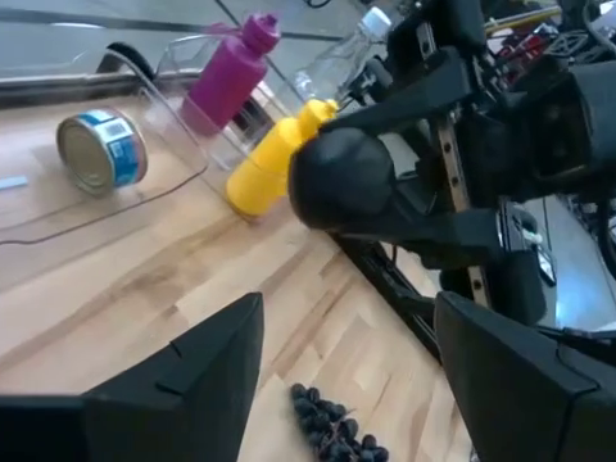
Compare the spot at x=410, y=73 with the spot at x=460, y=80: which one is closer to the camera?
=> the spot at x=460, y=80
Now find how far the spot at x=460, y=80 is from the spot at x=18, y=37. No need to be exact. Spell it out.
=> two hundred one centimetres
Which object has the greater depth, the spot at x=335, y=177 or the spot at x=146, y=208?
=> the spot at x=146, y=208
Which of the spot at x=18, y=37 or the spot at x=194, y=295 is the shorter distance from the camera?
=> the spot at x=194, y=295
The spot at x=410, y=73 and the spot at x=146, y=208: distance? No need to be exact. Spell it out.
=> thirty-five centimetres
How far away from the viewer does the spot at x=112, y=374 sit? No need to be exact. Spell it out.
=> thirty-six centimetres
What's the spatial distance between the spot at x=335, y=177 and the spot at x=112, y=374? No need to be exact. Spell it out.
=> twenty-nine centimetres
